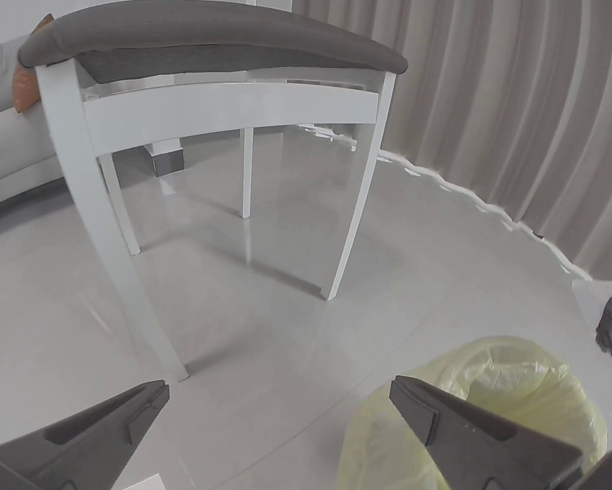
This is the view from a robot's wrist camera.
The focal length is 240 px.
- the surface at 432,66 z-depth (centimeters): 109
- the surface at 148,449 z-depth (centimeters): 23
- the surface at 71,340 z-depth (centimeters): 32
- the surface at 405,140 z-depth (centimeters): 141
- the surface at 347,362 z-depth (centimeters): 41
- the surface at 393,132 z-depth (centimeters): 141
